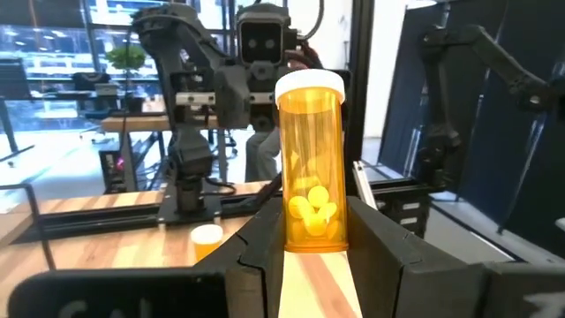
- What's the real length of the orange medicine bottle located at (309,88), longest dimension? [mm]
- 60 mm.
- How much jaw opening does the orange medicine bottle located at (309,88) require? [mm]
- 20 mm.
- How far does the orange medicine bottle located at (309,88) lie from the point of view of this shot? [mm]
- 97 mm.
